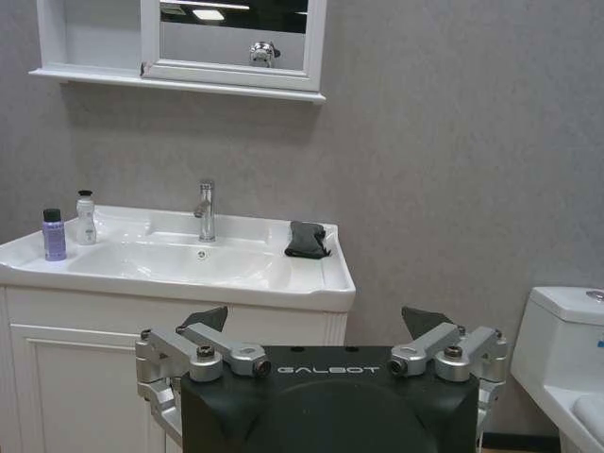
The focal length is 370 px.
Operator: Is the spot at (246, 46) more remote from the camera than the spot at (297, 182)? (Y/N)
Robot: N
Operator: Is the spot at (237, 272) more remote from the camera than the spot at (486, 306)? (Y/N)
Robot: N
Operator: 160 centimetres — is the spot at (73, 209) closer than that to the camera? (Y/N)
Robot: Y
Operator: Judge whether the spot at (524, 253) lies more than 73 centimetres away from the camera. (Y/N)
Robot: Y
